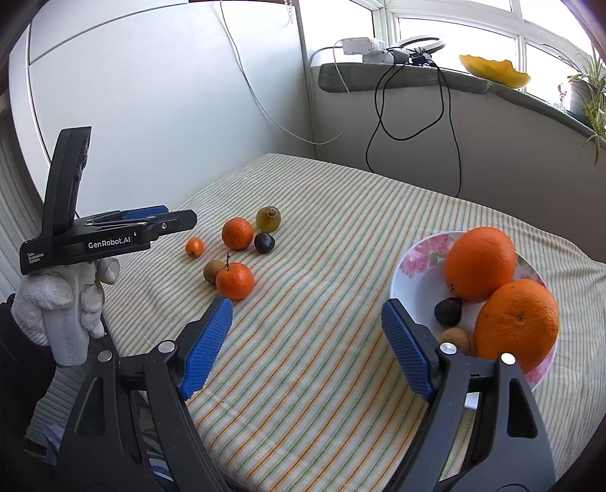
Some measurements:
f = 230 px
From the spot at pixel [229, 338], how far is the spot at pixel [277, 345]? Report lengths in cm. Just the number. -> 4.4
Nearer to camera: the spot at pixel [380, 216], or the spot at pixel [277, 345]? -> spot at pixel [277, 345]
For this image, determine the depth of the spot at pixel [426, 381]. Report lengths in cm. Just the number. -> 5.9
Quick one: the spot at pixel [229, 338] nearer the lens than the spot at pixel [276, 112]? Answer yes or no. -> Yes
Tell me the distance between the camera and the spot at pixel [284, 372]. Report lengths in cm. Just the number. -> 16.0
